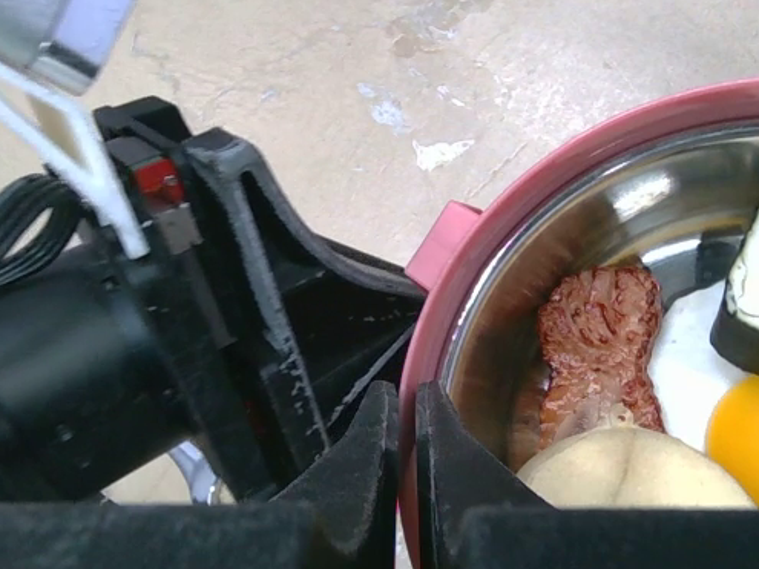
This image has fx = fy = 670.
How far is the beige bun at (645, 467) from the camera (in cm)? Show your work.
True size ≈ 4.1 cm
Endpoints: (523, 467), (719, 467)
Apparent size = 719 - 523 = 196 px
Depth = focal length · true size / apparent size = 670 · 4.1 / 196 = 14.0 cm
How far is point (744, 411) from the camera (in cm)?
15.4
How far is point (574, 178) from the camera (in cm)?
13.8
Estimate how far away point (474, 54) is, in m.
0.329
